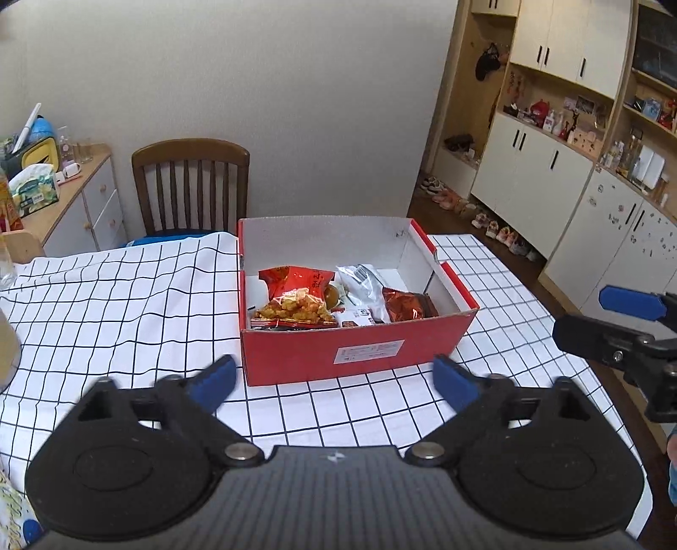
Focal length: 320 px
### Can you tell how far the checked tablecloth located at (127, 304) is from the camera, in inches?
16.1 in

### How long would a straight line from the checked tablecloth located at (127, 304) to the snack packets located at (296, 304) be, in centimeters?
27.7 cm

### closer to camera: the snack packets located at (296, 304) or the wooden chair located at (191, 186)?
The snack packets

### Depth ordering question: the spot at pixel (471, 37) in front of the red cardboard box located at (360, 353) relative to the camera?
No

